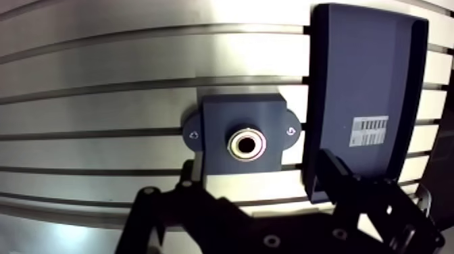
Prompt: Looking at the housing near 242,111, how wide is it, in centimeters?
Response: Approximately 7.7 cm.

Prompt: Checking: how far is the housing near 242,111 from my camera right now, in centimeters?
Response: 22.7 cm or so.

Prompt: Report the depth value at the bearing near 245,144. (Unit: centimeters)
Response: It's roughly 23.7 cm from the lens.

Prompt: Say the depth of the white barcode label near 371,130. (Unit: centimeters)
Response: It's about 25.9 cm away.

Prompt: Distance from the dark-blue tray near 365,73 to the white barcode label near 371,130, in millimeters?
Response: Best guess: 69 mm.

